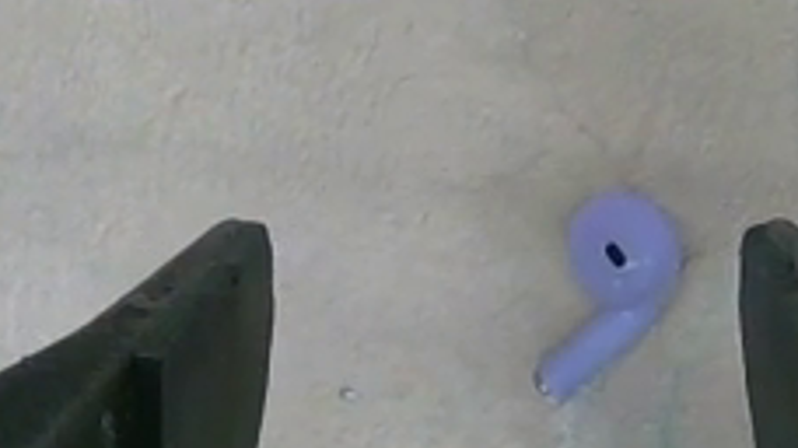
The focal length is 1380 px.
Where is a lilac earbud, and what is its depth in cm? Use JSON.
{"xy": [621, 243], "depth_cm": 20.2}
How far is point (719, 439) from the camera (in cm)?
20.7
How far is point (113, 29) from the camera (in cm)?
20.3
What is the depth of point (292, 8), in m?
0.200
